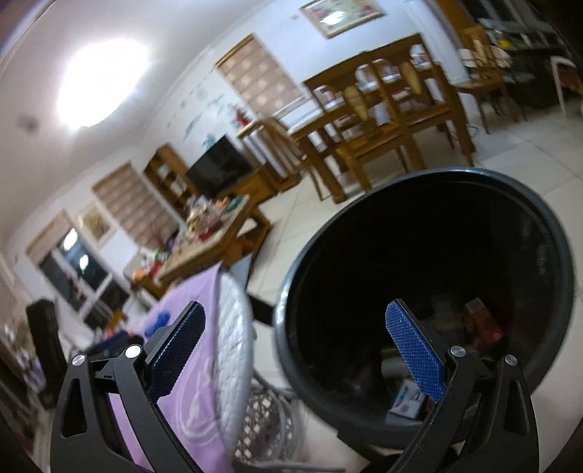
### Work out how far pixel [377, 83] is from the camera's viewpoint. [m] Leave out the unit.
0.977

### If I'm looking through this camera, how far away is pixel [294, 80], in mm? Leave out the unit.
2595

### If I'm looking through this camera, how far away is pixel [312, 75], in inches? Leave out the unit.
98.2

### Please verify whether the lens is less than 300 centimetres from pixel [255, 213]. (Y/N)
Y

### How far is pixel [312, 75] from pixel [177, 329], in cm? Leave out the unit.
340.6

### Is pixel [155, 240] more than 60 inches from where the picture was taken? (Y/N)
Y

